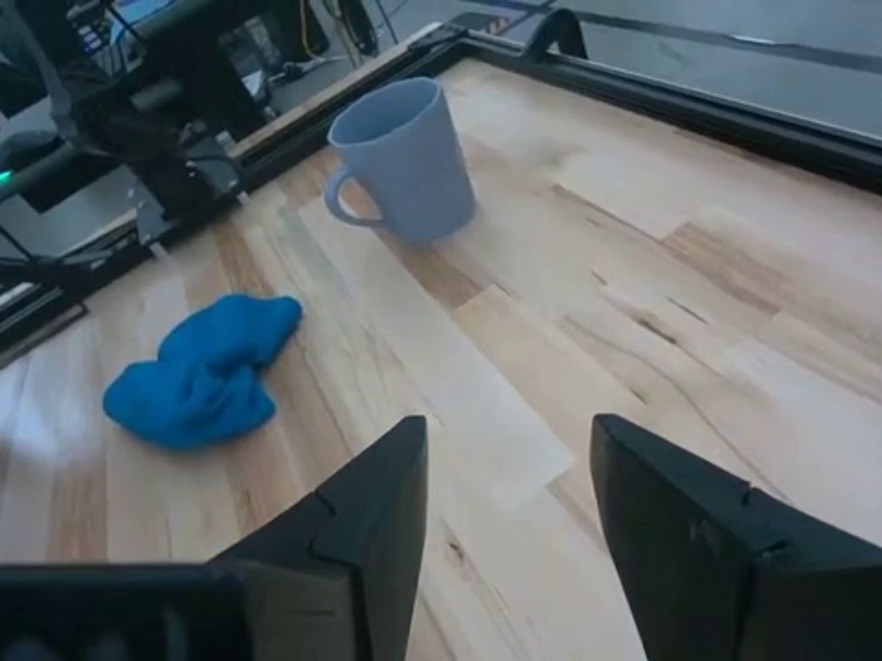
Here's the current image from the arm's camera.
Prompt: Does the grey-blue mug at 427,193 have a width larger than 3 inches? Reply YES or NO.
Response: YES

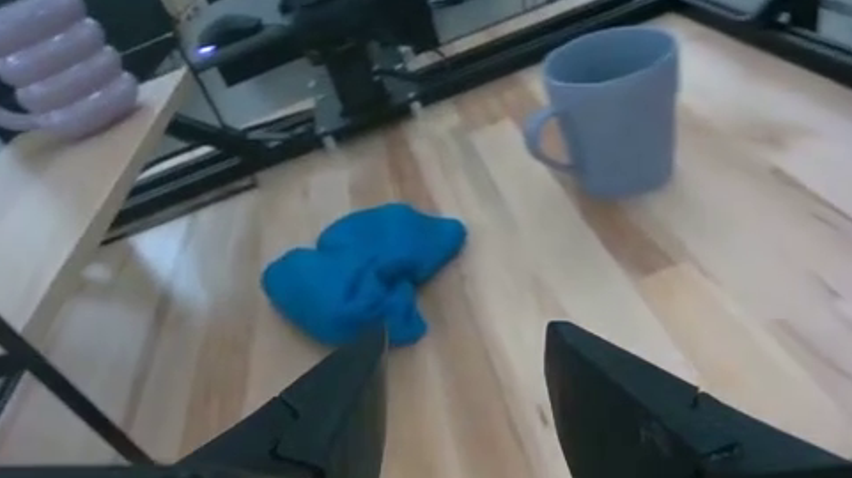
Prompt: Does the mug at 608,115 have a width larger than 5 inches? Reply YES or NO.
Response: NO

